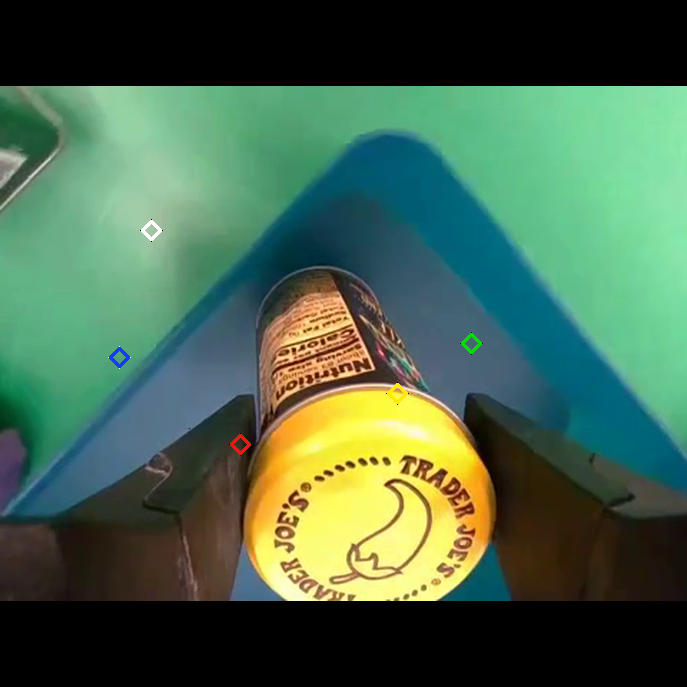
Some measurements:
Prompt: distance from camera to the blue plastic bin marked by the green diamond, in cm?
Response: 21.7

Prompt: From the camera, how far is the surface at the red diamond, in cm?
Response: 8.2

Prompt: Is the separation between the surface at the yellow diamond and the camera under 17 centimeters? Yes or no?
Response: Yes.

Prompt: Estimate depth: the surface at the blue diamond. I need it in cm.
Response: 20.2

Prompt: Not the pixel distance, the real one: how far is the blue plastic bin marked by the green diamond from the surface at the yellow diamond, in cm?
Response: 13.9

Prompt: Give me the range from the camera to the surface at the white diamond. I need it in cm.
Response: 18.8

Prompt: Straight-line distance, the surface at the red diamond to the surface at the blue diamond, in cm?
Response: 14.5

